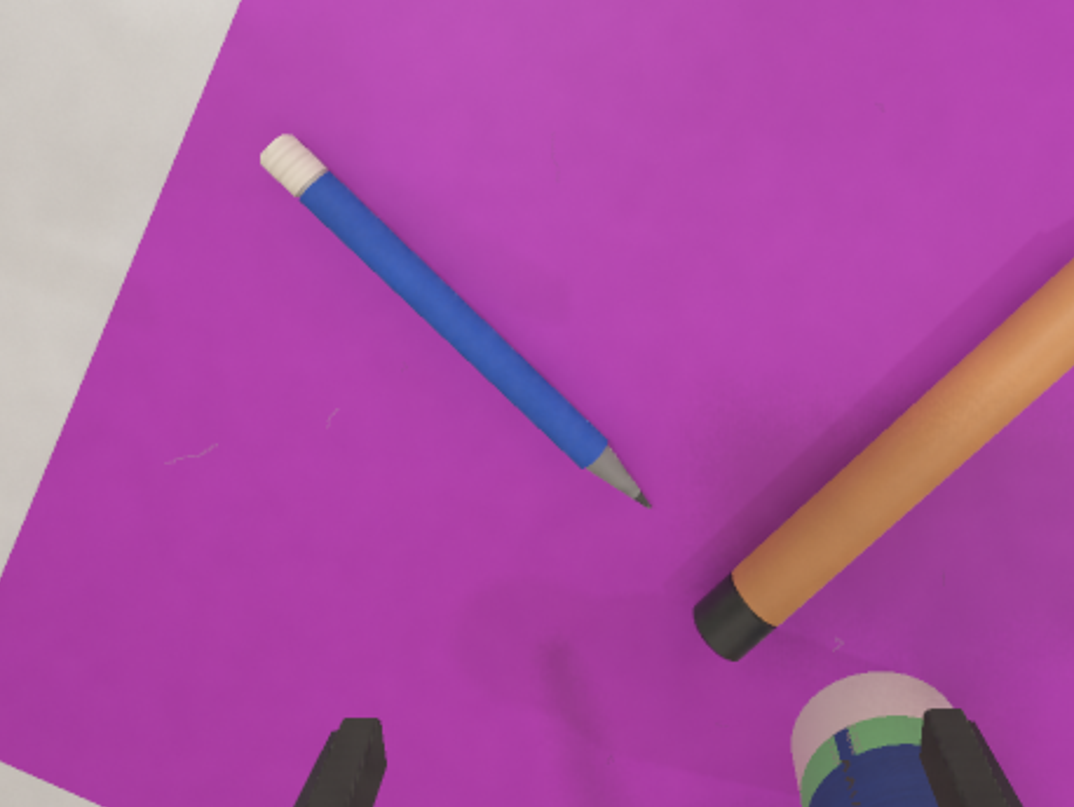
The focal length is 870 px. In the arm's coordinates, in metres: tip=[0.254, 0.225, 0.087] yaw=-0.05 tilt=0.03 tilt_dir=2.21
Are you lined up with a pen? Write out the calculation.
Pen: at (444, 310)
Spot straight below the gripper: (651, 444)
Offset right in the picture ≈ -0.044 m
Offset up in the picture ≈ 0.037 m
Picture right, in the arm's axes = (cos(yaw), sin(yaw)) = (cos(-0.05), sin(-0.05)) = (0.999, -0.050)
Picture up, in the arm's axes = (-sin(yaw), cos(yaw)) = (0.050, 0.999)
Move = offset right × picture right + offset up × picture up = -0.044 × (0.999, -0.050) + 0.037 × (0.050, 0.999) = (-0.042, 0.039) m
Target = tip + move = (0.254, 0.225) + (-0.042, 0.039) = (0.212, 0.264) m
Length of the move = √((-0.042)² + 0.039²) = 0.057 m
Lined up (within 0.02 m)? 0.057 ≥ 0.02, so no
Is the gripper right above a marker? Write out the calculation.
Marker: at (939, 432)
Spot straight below the gripper: (651, 444)
Offset right in the picture ≈ 0.062 m
Offset up in the picture ≈ 0.009 m
Picture right, in the arm's axes = (cos(yaw), sin(yaw)) = (cos(-0.05), sin(-0.05)) = (0.999, -0.050)
Picture up, in the arm's axes = (-sin(yaw), cos(yaw)) = (0.050, 0.999)
Move = offset right × picture right + offset up × picture up = 0.062 × (0.999, -0.050) + 0.009 × (0.050, 0.999) = (0.062, 0.006) m
Target = tip + move = (0.254, 0.225) + (0.062, 0.006) = (0.316, 0.231) m
Length of the move = √(0.062² + 0.006²) = 0.062 m
Lined up (within 0.02 m)? 0.062 ≥ 0.02, so no
